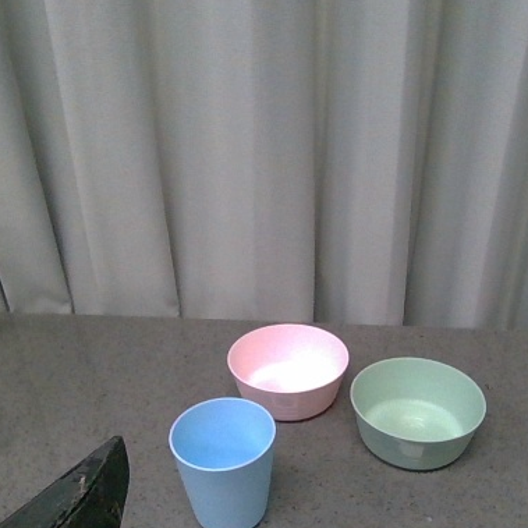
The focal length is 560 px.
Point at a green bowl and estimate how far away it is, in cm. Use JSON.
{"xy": [420, 410], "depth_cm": 54.5}
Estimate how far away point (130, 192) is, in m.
0.62
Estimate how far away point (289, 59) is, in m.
0.55
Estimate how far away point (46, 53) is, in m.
0.57
